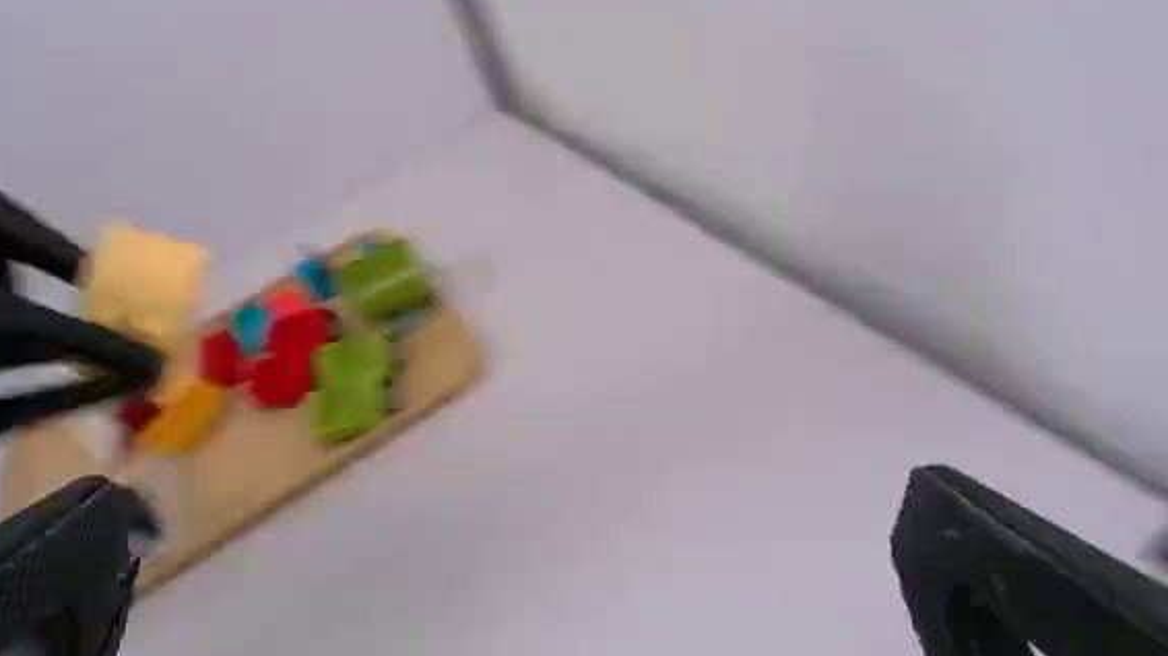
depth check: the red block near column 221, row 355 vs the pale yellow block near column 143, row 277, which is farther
red block
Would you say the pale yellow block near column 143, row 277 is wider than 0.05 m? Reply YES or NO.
NO.
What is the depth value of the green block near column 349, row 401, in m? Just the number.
0.568
